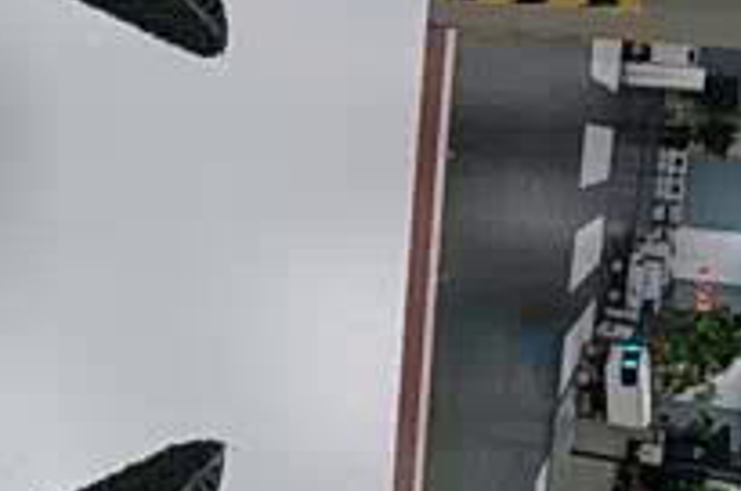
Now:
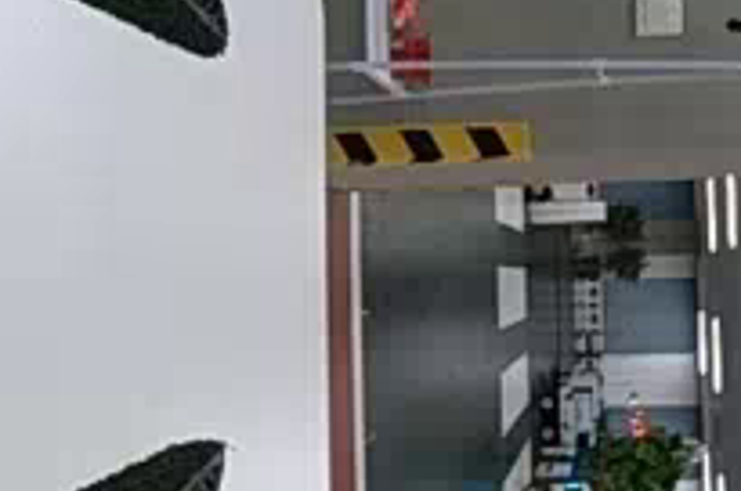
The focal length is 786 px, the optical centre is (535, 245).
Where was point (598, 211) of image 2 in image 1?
[695, 79]
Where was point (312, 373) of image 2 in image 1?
[396, 210]
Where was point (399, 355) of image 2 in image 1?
[476, 200]
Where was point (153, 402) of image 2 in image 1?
[223, 221]
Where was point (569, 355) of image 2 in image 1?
[645, 222]
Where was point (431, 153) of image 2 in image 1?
out of view
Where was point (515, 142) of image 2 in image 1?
out of view
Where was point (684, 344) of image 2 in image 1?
out of view
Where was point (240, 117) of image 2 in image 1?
out of view
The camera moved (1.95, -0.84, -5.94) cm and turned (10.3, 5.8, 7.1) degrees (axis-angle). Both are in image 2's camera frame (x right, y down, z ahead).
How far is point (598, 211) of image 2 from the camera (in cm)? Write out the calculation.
Same point in image 1: (695, 79)
Lens distortion: small
Without the rotation = (695, 79) rotated by (-10.3, -5.8, -7.1) degrees = (599, 211)
Disparity in x = 599 - 598 = 1 px, too small to triangulate
Depth: about 922.8 cm
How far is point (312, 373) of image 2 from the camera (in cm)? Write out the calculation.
Same point in image 1: (396, 210)
Lens distortion: small
Without the rotation = (396, 210) rotated by (-10.3, -5.8, -7.1) degrees = (316, 376)
Disparity in x = 316 - 312 = 4 px, too small to triangulate
Depth: about 57.9 cm
